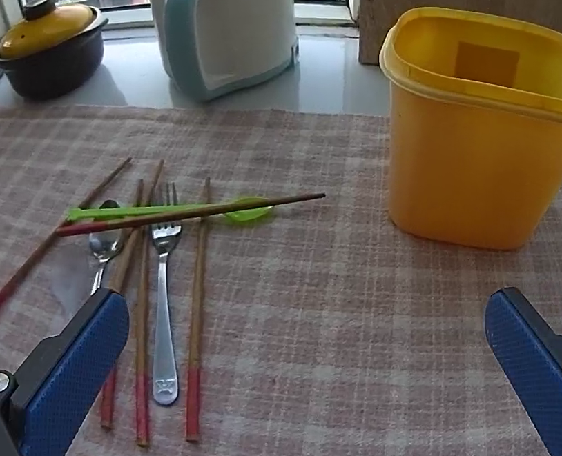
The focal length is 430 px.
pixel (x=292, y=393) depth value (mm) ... 242
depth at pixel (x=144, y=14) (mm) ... 604
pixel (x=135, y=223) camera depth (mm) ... 318
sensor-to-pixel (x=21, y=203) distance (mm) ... 363
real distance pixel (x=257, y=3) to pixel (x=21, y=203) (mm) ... 311
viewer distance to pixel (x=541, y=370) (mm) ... 77
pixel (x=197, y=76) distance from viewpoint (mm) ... 390
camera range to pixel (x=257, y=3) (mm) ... 386
